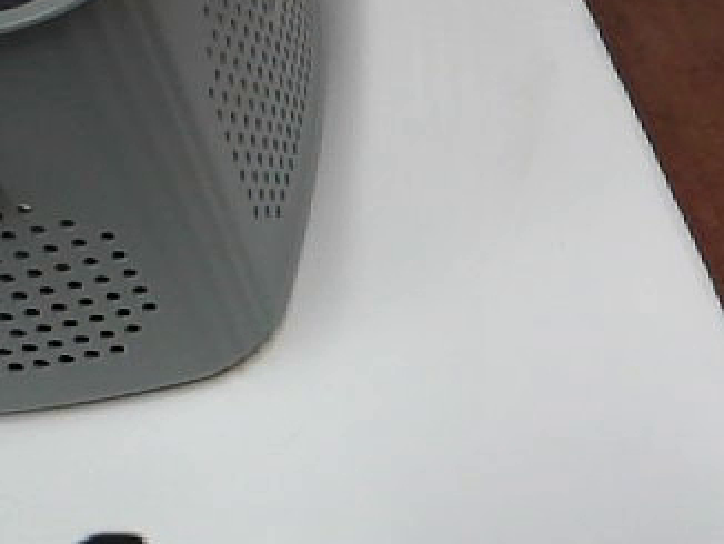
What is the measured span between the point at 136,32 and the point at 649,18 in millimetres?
337

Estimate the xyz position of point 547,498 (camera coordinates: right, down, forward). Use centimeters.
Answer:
(7.0, 8.6, 40.8)

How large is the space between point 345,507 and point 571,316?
0.416 ft

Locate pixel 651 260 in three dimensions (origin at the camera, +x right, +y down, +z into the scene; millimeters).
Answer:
(128, -5, 475)

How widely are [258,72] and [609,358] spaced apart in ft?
0.608

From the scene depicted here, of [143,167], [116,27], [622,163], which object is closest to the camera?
[116,27]

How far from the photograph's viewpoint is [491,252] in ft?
1.636

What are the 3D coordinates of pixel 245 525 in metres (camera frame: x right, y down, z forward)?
(-0.045, 0.099, 0.429)

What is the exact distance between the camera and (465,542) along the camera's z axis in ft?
1.323

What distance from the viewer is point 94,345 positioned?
44.5cm

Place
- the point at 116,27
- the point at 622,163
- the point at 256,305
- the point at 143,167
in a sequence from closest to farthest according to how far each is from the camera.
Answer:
the point at 116,27
the point at 143,167
the point at 256,305
the point at 622,163

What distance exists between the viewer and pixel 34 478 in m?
0.467

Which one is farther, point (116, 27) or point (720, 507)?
point (720, 507)

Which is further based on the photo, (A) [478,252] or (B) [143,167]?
(A) [478,252]

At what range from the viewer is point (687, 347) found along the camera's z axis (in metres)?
0.440

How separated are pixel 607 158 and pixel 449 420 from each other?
0.164 metres

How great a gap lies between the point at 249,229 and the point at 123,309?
57 millimetres

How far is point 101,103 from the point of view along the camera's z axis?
0.347 metres

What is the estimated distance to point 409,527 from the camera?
41.3cm

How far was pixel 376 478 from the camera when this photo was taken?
43.1cm

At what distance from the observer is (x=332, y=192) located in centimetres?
54.7

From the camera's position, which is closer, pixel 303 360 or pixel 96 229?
pixel 96 229

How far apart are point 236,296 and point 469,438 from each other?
110mm
